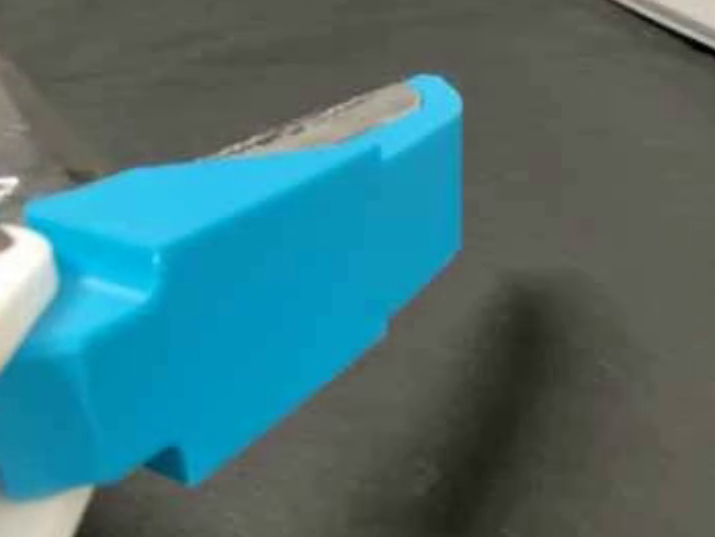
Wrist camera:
Comparing how far the spot at <154, 509> and the spot at <574, 275> are from the camera, the nearer is the spot at <154, 509>.
In this photo, of the spot at <255, 70> and the spot at <412, 470>, the one closer to the camera is the spot at <412, 470>.
The camera is separated from the spot at <695, 148> by 25 centimeters.
The range from the camera to the spot at <668, 369> is 20 centimeters.
